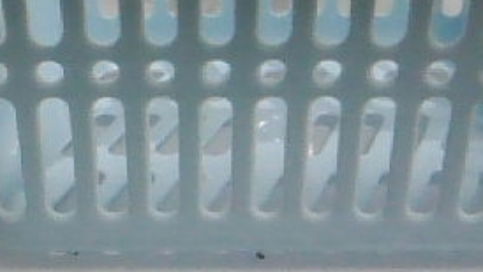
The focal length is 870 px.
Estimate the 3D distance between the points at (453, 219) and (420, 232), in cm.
1.3
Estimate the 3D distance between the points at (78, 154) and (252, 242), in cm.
7.5
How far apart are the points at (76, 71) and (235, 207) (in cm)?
8.1
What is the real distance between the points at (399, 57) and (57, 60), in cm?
11.5
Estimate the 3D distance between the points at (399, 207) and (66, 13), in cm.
14.3
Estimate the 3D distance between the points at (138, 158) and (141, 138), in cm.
0.8
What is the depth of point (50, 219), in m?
0.325
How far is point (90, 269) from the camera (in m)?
0.340
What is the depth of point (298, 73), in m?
0.295
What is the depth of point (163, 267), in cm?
34.3
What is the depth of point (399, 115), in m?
0.303
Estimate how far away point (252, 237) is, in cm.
32.8
